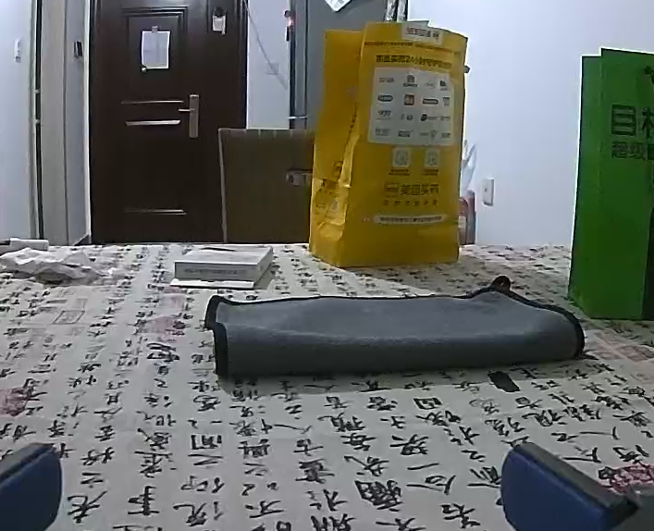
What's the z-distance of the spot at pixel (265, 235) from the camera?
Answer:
154.8 centimeters
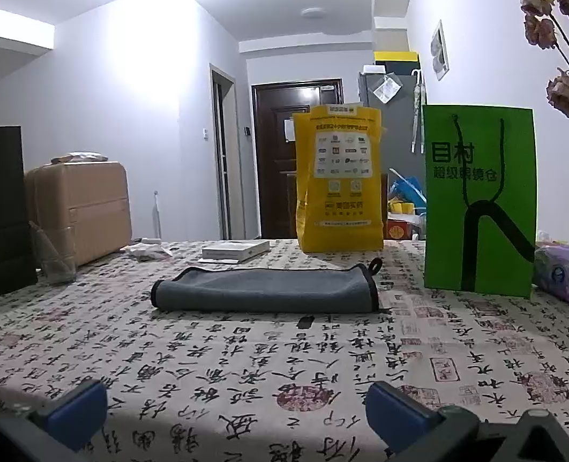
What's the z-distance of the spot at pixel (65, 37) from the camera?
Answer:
316.0 centimeters
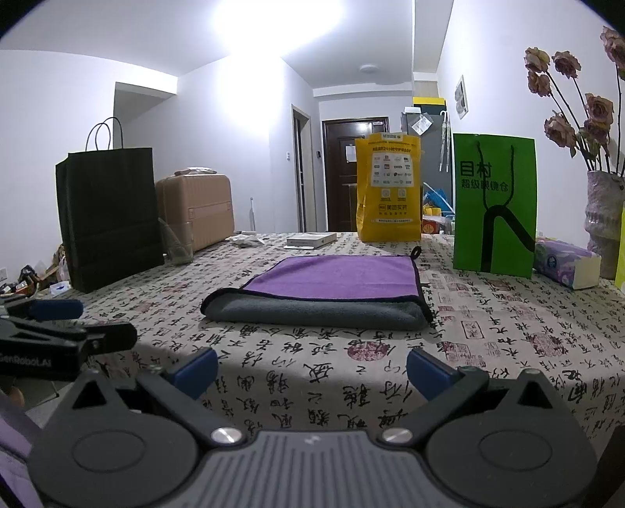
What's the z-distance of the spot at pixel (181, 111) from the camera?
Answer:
303.1 centimeters
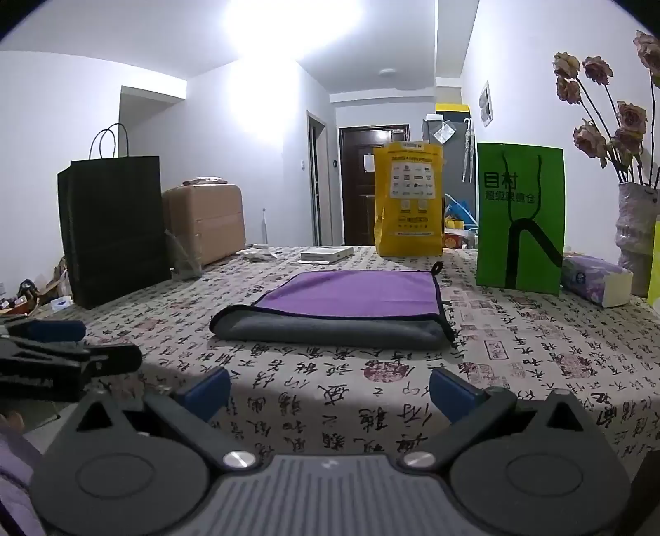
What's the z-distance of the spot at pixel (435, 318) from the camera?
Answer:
32.5 centimeters
